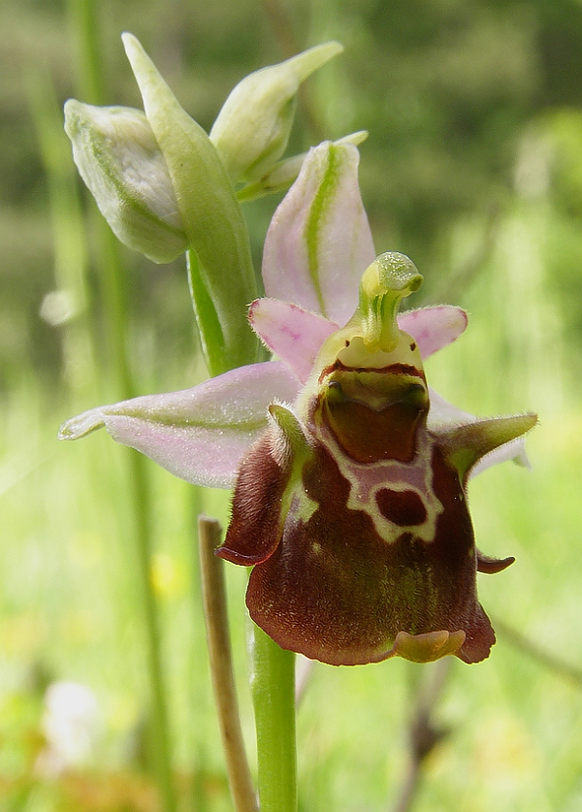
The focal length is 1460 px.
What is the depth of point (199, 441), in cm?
6.6
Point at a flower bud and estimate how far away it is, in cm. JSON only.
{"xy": [127, 177], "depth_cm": 6.8}
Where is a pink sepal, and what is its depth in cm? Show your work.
Pixel: (197, 422)
Opposite edges: (61, 438), (294, 399)
Span in the image = sqrt((294 - 61)^2 + (438 - 399)^2) = 236 px
Real span: about 1.1 cm
Distance from the camera = focal length * real span / span in the image = 1460 * 1.1 / 236 = 6.8 cm
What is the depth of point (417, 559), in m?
0.064
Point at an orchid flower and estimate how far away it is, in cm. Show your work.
Pixel: (336, 445)
Opposite edges: (308, 154), (382, 659)
Span in the image = sqrt((382 - 308)^2 + (659 - 154)^2) = 510 px
Real span: about 2.3 cm
Distance from the camera = focal length * real span / span in the image = 1460 * 2.3 / 510 = 6.6 cm
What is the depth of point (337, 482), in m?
0.065
